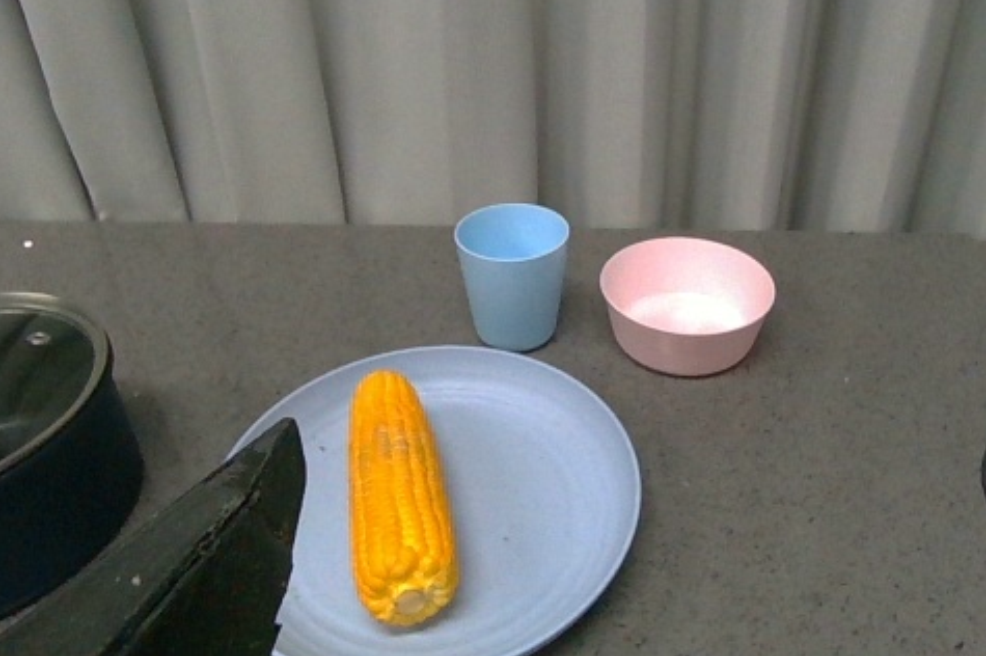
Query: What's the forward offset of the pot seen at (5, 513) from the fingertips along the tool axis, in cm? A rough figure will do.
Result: 19 cm
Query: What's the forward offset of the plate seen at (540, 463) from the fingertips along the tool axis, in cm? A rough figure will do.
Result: 28 cm
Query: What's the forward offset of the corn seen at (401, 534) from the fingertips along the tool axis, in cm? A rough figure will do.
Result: 19 cm
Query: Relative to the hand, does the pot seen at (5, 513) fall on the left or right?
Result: Left
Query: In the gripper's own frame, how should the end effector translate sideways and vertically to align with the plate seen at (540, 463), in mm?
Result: 19 mm to the left, then 272 mm down
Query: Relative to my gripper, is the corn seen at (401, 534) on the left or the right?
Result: Left
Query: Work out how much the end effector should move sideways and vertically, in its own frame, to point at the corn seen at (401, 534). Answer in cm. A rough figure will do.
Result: 8 cm to the left, then 23 cm down
